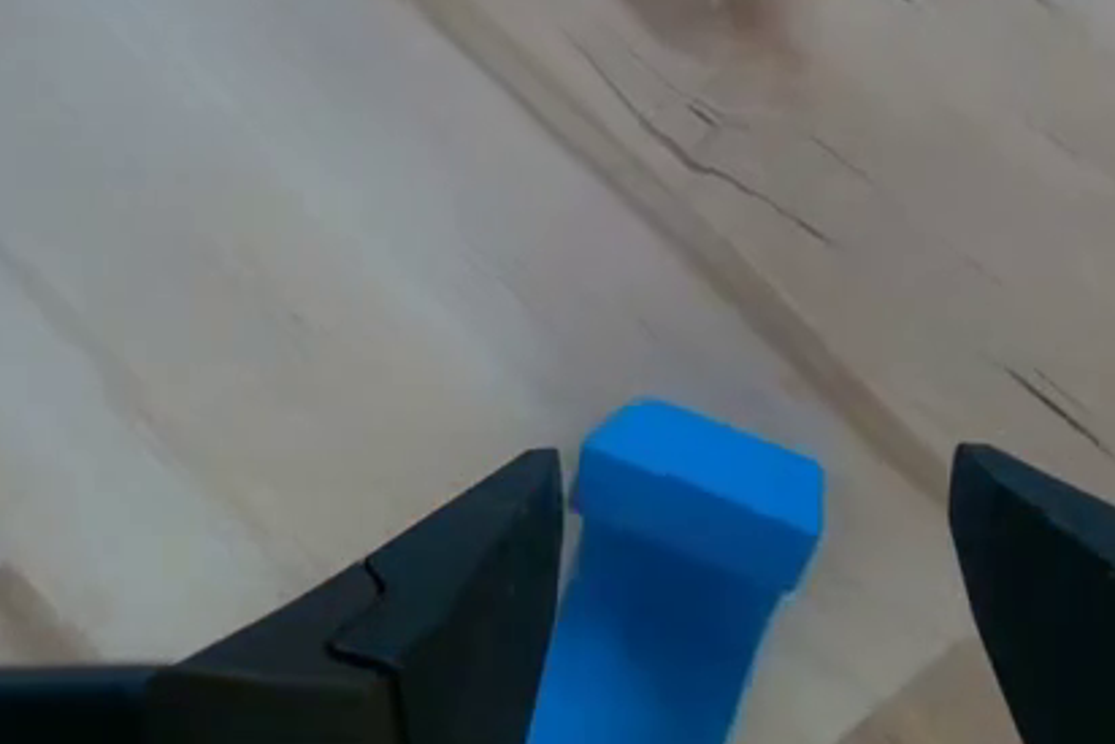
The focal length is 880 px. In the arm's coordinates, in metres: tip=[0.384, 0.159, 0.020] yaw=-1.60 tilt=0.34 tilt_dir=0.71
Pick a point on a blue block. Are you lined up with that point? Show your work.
Blue block: pixel (699, 496)
Going straight down, the gripper lands at: (775, 463)
Offset right in the picture ≈ -0.009 m
Offset up in the picture ≈ -0.003 m
Picture right, in the arm's axes = (cos(yaw), sin(yaw)) = (cos(-1.60), sin(-1.60)) = (-0.029, -1.000)
Picture up, in the arm's axes = (-sin(yaw), cos(yaw)) = (1.000, -0.029)
Move = offset right × picture right + offset up × picture up = -0.009 × (-0.029, -1.000) + (-0.003) × (1.000, -0.029) = (-0.003, 0.009) m
Target = tip + move = (0.384, 0.159) + (-0.003, 0.009) = (0.381, 0.168) m
Distance to move = √((-0.003)² + 0.009²) = 0.009 m
Lined up (within 0.02 m)? 0.009 < 0.02, so yes
